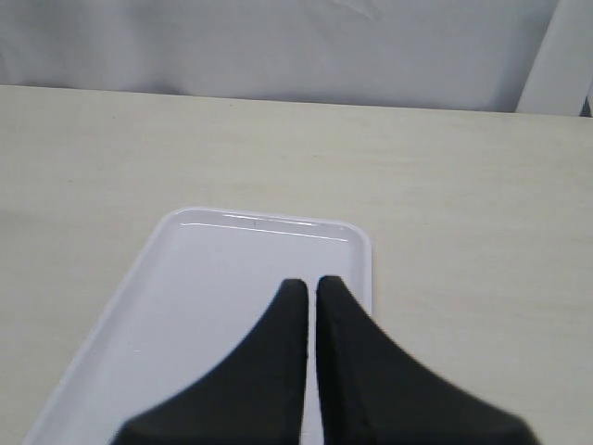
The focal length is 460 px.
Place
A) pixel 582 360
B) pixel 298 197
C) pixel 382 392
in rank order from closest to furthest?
pixel 382 392 → pixel 582 360 → pixel 298 197

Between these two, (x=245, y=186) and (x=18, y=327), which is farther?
(x=245, y=186)

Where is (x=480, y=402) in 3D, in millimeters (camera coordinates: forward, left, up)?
(62, -25, -26)

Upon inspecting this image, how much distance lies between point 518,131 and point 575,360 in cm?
39.3

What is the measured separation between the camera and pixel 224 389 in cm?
6.6

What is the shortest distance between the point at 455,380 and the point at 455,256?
5.16 inches

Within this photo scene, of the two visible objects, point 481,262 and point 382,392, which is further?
point 481,262

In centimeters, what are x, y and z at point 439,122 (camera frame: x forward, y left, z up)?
(65.9, -20.7, 11.8)

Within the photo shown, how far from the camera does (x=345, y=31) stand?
0.67 m

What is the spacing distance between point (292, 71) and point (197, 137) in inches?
7.91

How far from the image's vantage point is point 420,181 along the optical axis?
521 millimetres

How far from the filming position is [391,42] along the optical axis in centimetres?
67.5

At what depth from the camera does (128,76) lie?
0.73 meters

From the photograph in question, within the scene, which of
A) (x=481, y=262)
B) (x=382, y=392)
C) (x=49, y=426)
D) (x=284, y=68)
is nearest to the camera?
(x=382, y=392)

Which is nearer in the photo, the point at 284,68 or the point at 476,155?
the point at 476,155

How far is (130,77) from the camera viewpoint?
28.85 inches

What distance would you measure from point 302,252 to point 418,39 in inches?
16.52

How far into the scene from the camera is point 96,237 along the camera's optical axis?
0.43m

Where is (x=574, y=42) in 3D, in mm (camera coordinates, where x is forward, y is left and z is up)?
(633, -383, 224)

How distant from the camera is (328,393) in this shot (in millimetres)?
91

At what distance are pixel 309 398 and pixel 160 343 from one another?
11.3 cm

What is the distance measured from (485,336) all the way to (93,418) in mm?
276

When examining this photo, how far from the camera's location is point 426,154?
0.58 meters
